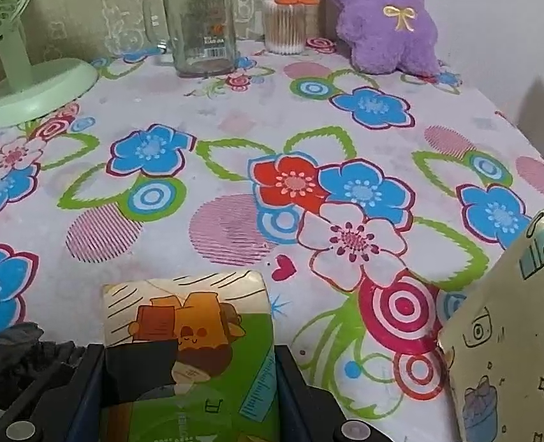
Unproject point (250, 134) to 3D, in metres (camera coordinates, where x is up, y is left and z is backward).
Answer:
(0.073, 0.016, -0.329)

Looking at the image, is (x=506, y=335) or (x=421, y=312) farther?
(x=421, y=312)

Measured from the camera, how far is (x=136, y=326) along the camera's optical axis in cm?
10.5

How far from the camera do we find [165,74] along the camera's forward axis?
17.37 inches

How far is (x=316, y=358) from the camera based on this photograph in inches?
7.21

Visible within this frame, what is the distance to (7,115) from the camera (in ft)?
1.210

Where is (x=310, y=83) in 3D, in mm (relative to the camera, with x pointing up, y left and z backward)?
(150, -46, -413)

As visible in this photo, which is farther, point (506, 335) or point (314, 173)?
point (314, 173)

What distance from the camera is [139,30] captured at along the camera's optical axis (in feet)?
1.648

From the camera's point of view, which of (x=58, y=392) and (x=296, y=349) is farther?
(x=296, y=349)

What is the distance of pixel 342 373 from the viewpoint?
177 millimetres

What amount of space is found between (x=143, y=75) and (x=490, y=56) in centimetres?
59.2

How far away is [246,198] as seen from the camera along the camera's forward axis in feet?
0.876

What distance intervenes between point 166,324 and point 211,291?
1.7 cm

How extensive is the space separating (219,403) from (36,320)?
15.6cm

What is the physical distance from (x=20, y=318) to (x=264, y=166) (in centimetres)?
20.1

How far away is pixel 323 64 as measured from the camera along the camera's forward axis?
1.502ft
